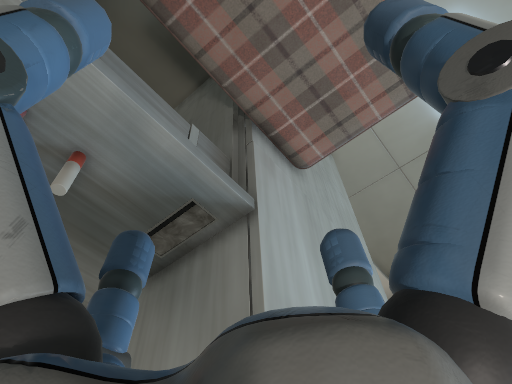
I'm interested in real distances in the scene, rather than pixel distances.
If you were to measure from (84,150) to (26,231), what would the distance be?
0.48 m

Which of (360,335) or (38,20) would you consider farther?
(38,20)

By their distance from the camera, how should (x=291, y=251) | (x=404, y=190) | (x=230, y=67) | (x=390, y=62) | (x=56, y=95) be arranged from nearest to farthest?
(x=390, y=62) < (x=56, y=95) < (x=291, y=251) < (x=230, y=67) < (x=404, y=190)

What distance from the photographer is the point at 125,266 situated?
16.4 centimetres

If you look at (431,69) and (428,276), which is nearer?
(428,276)

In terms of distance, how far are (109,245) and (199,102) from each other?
0.62 meters

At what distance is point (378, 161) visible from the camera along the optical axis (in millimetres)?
1438

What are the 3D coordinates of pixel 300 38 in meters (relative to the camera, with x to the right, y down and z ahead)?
(0.083, -0.286, 0.676)

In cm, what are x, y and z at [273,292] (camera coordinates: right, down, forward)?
(2.2, 12.7, 46.0)

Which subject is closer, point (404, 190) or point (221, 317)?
point (221, 317)

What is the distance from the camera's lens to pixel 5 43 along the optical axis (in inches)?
2.88

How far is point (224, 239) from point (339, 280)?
1.349 ft

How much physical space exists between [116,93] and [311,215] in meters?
0.47

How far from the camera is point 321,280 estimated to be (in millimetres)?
613

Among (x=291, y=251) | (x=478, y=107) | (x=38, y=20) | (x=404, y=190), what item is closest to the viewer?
(x=478, y=107)

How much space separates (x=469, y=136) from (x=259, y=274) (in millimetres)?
420

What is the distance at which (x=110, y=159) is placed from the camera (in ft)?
1.63

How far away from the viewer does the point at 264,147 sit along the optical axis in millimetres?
767

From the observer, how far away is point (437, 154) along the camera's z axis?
66mm

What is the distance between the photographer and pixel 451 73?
0.07m

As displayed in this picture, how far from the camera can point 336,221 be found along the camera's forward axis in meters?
0.92

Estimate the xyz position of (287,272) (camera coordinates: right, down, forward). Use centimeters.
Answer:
(4.5, 11.6, 52.4)

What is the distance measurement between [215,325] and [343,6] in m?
0.57
